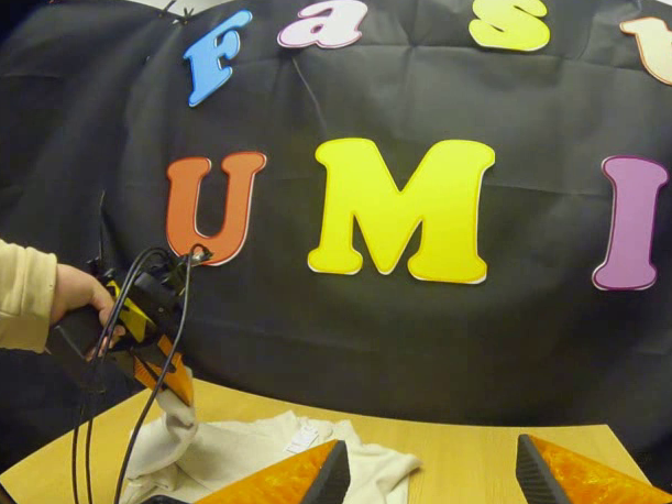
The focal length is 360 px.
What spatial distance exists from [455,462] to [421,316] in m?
0.332

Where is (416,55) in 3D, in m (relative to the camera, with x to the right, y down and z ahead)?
(0.145, -0.521, 0.690)

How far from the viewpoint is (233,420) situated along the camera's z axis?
68.3 cm

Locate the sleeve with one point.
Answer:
[164, 440]

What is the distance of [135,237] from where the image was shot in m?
0.937

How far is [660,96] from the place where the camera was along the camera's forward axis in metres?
0.469

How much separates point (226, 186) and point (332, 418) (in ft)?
2.137

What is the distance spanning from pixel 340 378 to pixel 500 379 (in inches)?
13.92

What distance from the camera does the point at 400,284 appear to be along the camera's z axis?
0.684 meters

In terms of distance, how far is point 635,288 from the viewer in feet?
1.694

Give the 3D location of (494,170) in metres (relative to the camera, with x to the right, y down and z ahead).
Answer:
(0.294, -0.187, 0.616)

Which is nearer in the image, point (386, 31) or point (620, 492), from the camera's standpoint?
point (620, 492)

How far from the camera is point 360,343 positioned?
0.724 metres

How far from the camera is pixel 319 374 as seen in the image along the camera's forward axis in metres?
0.761

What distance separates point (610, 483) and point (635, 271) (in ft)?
2.218

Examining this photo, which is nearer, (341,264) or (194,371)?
(341,264)

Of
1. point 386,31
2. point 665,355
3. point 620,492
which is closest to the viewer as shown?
point 620,492

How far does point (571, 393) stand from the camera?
575 mm
